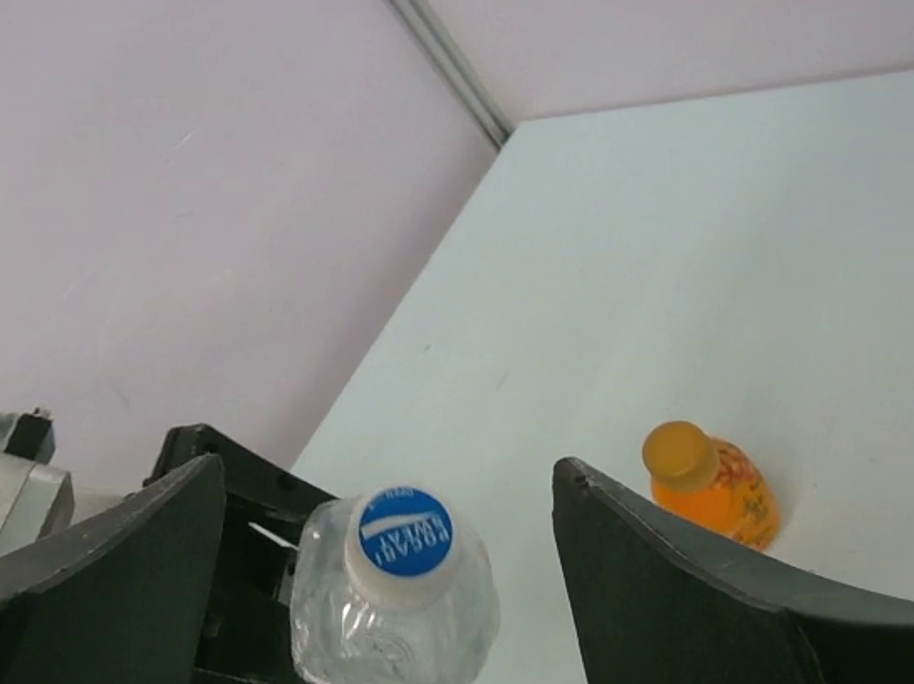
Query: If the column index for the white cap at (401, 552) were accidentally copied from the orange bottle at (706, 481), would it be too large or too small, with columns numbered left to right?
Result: too large
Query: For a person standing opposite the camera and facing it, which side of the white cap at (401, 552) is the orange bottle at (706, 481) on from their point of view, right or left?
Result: left
